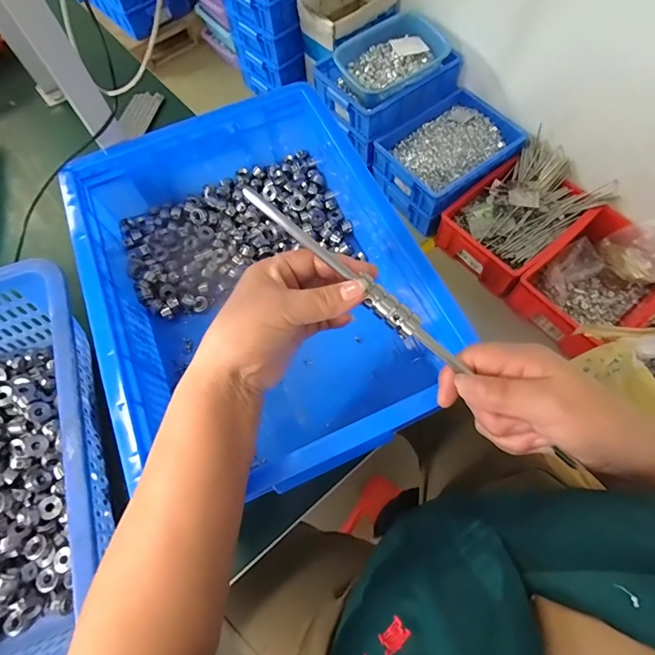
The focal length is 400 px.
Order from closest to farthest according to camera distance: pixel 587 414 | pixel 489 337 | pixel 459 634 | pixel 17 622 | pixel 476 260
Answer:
pixel 459 634, pixel 587 414, pixel 17 622, pixel 476 260, pixel 489 337

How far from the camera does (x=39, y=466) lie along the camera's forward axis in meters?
0.390

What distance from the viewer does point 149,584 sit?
23.5 centimetres

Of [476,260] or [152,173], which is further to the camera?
[476,260]

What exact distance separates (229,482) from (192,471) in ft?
0.090

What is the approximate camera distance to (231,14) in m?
1.529

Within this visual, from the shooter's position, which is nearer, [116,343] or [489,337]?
[116,343]

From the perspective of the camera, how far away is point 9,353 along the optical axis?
0.444 meters

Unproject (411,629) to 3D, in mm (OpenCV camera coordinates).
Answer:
(45, 162, 215)

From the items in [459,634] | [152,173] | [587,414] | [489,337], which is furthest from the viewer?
[489,337]

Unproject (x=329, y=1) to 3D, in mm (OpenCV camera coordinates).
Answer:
(6, -1155, 1426)

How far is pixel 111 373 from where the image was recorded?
0.348 meters

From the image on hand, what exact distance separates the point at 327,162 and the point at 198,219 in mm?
177

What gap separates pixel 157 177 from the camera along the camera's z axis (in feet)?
1.643

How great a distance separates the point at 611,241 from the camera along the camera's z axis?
1260 millimetres

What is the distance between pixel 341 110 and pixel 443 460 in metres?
1.237

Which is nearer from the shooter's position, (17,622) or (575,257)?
(17,622)

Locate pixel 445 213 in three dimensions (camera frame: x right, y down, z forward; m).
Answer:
(0.373, -0.362, 1.276)

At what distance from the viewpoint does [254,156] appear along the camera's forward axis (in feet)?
1.768

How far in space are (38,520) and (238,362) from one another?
0.952 ft

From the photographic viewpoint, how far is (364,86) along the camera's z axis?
132.7cm

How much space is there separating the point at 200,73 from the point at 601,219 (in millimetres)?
1880

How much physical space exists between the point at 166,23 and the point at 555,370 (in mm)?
2250
